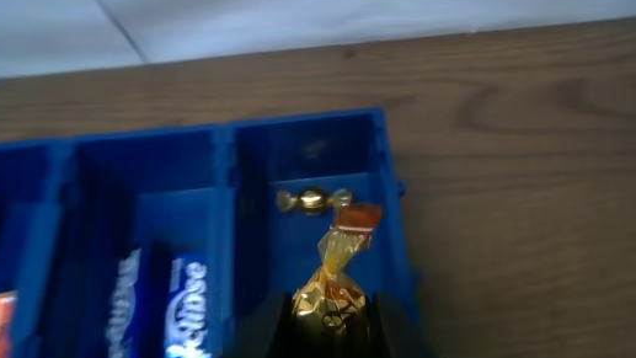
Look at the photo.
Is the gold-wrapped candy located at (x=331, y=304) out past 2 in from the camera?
Yes
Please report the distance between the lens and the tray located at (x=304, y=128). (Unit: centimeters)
25.2 cm
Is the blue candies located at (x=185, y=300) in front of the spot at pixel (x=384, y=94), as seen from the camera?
Yes
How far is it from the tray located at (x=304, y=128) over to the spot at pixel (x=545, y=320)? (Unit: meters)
0.205 m
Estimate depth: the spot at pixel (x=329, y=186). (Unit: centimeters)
30.9 cm
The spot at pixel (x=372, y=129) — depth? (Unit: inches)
9.8 in
